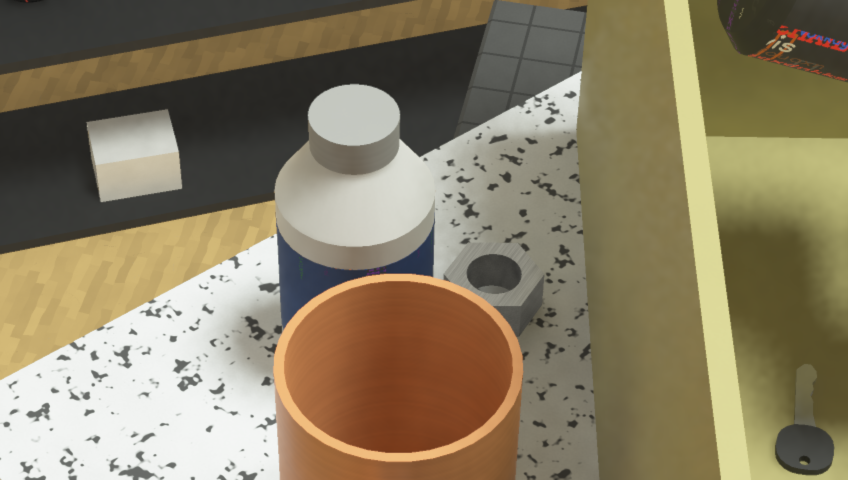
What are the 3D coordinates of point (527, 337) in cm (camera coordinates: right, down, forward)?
(3.8, 3.6, 75.2)

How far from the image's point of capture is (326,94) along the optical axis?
0.677m

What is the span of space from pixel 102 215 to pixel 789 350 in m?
1.276

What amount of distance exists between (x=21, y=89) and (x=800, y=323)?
1.450 meters

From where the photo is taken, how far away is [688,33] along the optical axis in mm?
531

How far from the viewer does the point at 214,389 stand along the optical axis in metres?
0.732

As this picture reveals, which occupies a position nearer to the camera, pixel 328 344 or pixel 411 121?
pixel 328 344

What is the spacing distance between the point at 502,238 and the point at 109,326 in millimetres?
153

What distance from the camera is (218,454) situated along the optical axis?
71.1 cm

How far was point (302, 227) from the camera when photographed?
0.679 metres

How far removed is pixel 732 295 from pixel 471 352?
166 millimetres

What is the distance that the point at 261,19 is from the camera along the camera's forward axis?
181.5 cm

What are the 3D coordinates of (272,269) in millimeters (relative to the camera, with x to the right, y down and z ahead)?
(-57, 11, 774)

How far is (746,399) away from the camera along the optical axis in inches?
28.67

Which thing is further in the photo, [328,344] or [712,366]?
[328,344]

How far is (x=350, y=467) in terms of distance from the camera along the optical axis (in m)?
0.579

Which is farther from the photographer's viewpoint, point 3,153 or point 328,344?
point 3,153

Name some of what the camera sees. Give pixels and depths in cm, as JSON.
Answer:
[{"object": "nut", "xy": [504, 274], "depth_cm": 76.4}]
